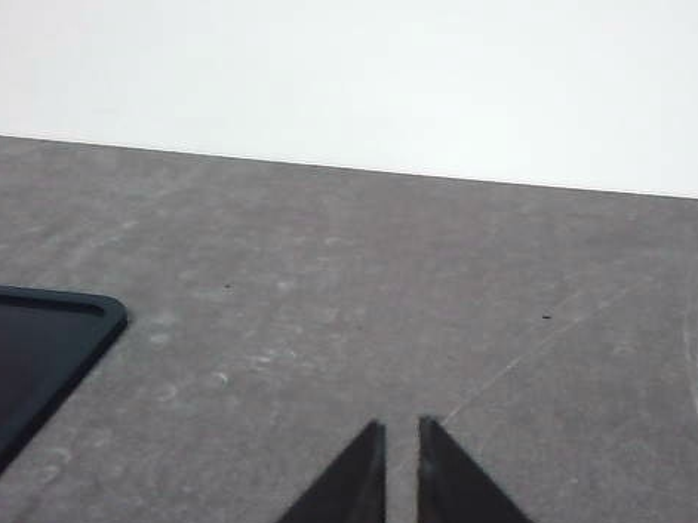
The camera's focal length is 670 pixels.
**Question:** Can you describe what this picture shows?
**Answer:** A robot gripper's two dark fingertips are seen over a mostly empty, scuffed grey surface, with part of a dark tray-like object at the left and a plain white area behind.

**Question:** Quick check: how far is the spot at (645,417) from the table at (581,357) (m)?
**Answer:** 0.060

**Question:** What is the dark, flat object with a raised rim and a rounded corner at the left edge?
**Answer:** It looks like part of a tray.

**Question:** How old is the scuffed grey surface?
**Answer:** The photo can't show how old it is.

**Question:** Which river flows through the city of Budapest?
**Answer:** The Danube

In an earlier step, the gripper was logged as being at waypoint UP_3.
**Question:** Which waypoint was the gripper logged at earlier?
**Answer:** Waypoint UP_3

